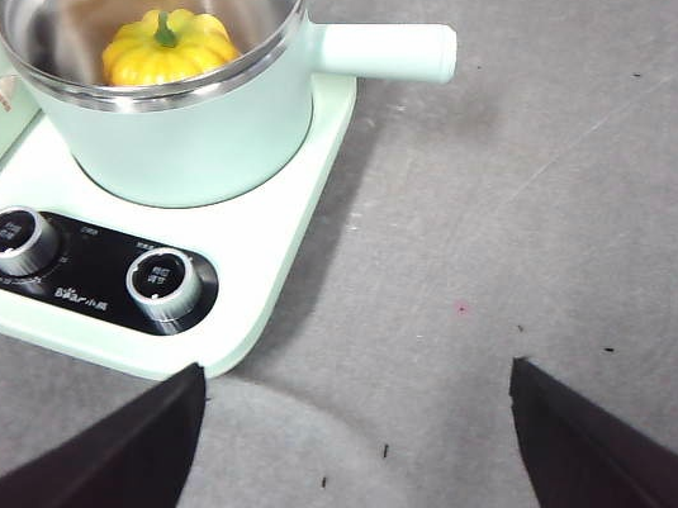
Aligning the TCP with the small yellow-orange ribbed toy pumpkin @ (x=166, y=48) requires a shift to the left.
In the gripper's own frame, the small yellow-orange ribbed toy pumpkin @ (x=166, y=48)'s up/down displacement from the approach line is 2.2 inches up.
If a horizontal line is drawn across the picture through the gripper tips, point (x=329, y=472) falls below it.
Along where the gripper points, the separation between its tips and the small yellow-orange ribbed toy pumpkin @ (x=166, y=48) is 9.4 inches.
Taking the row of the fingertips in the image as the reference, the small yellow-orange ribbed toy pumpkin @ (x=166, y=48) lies above it.
